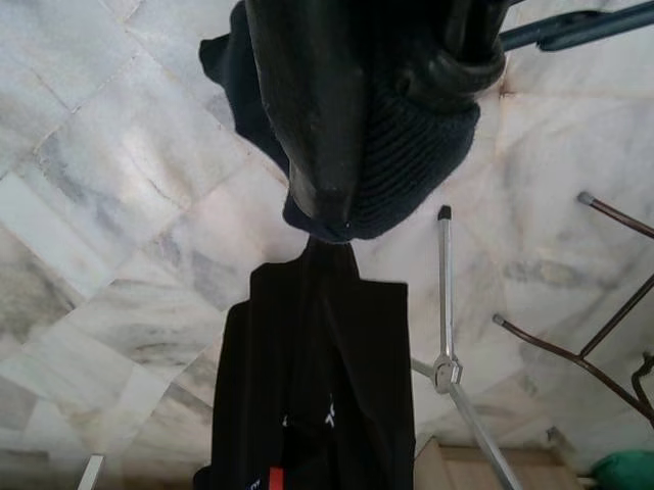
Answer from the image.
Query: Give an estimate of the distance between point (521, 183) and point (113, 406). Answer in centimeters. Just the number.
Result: 128.8
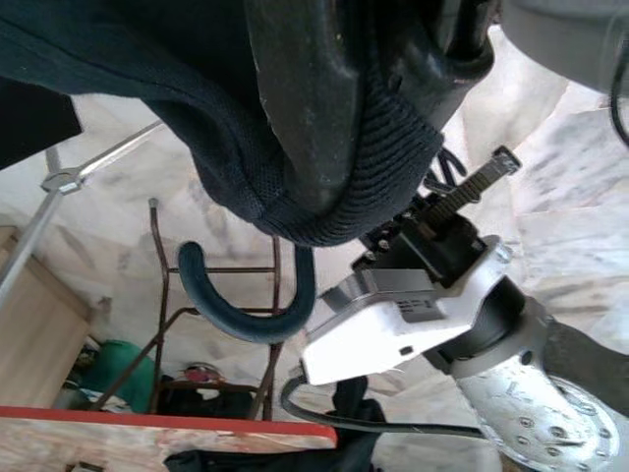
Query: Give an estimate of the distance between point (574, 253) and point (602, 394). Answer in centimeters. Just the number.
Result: 119.9
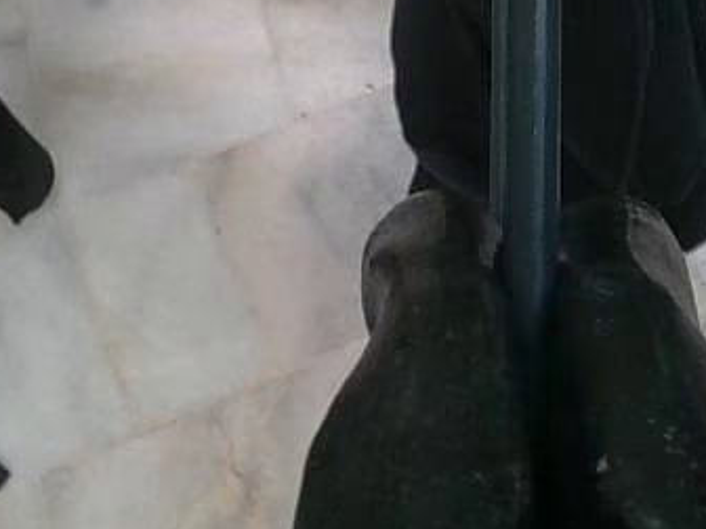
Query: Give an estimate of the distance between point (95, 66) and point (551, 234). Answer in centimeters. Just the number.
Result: 95.1
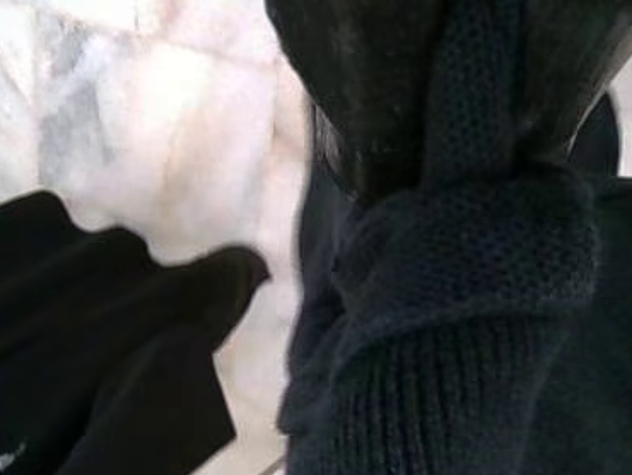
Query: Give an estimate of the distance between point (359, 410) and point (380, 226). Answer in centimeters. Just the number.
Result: 1.7
